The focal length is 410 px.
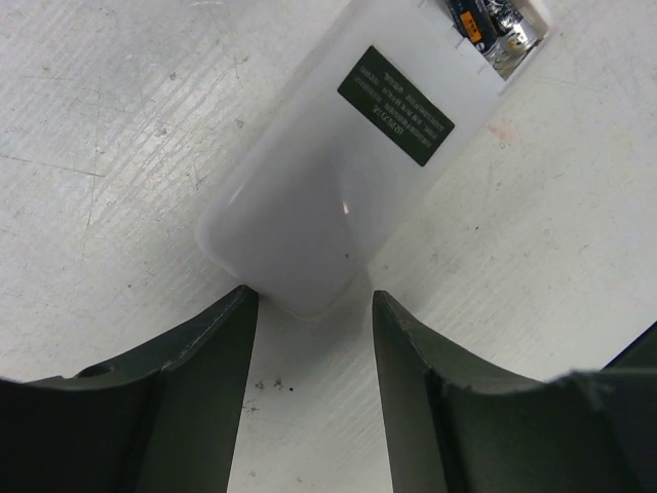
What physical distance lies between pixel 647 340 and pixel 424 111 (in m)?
0.16

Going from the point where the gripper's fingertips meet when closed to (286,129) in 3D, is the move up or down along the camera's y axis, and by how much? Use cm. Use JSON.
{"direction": "up", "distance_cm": 5.4}

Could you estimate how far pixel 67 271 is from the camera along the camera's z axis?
0.14 meters

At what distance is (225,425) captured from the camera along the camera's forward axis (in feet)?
0.35

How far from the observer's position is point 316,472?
18.2 centimetres

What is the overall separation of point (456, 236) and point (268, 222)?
0.08m

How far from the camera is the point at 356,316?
6.42 inches

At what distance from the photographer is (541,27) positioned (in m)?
0.14

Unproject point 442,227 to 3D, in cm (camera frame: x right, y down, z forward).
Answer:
(4.6, -0.9, 15.8)

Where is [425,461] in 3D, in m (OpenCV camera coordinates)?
(0.017, 0.036, 0.069)

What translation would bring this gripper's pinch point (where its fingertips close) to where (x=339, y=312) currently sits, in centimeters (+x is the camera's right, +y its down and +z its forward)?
(1.0, 0.7, 1.2)

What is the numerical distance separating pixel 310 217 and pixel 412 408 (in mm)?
71

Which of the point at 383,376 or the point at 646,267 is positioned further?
the point at 646,267

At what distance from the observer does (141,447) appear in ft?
0.20

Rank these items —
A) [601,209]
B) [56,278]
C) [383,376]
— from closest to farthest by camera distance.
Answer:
[383,376], [56,278], [601,209]

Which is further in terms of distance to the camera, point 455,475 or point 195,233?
point 195,233

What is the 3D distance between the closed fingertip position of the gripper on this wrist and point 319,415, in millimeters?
59

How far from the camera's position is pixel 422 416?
6.9cm

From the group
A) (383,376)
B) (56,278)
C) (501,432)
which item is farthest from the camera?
(56,278)

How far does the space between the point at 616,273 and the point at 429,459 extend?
16.1 cm

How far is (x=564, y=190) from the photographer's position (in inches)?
6.40

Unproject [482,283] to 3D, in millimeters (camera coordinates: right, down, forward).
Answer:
(66, 14, 169)

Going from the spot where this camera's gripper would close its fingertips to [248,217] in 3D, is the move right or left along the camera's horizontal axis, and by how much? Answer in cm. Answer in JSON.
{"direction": "left", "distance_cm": 2.0}

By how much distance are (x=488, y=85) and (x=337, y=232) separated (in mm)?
70

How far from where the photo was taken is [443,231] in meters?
0.16

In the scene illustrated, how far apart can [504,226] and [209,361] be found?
0.414 ft
